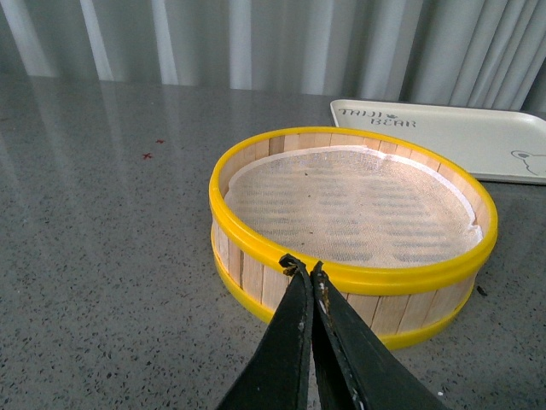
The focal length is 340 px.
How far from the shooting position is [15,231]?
298 millimetres

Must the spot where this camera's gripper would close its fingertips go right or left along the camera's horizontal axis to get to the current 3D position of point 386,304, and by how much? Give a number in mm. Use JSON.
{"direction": "right", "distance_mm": 57}

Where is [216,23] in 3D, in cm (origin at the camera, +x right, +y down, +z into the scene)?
(-10.9, -36.3, 65.9)

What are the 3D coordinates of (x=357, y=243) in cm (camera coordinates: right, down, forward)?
(6.5, 2.6, 26.3)

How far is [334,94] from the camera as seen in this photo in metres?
0.711

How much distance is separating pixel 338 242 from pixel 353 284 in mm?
80

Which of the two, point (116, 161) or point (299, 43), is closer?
point (116, 161)

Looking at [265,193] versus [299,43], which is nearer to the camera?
[265,193]

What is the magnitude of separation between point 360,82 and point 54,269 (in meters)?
0.658

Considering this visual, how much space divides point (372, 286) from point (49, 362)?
19.4 cm

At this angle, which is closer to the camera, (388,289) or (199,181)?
(388,289)

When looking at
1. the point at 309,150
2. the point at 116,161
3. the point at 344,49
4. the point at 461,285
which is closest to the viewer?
the point at 461,285

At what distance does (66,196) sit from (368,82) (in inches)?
23.63

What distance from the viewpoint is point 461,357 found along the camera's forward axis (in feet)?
0.711

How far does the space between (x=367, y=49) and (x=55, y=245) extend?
2.122 feet

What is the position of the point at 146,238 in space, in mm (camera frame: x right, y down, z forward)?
(-111, 25, 298)

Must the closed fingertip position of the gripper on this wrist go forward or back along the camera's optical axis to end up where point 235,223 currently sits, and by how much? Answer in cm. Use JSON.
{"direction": "forward", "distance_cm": 11.3}

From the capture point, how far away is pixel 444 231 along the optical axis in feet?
0.917

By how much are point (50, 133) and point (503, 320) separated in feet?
1.857

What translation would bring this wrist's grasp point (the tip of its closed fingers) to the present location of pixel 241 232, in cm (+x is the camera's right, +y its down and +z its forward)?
(-2.8, -0.7, 10.8)

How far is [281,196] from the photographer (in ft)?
1.032

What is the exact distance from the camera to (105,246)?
0.287m

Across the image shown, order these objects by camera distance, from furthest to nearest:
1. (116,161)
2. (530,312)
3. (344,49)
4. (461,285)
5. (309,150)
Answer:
(344,49) > (116,161) > (309,150) > (530,312) > (461,285)

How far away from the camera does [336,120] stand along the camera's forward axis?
57.8cm

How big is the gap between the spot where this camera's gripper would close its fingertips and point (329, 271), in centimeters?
8.8

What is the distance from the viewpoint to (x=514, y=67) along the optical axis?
0.664 meters

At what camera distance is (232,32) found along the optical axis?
2.136 feet
